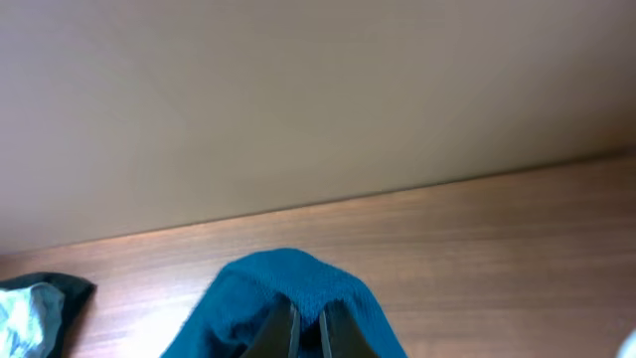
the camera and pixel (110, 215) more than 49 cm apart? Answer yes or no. Yes.
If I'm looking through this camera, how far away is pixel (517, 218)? That's 57.9 cm.
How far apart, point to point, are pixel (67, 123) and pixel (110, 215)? About 31.0 cm, straight-line.
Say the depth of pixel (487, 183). Roughly 63.3 cm.
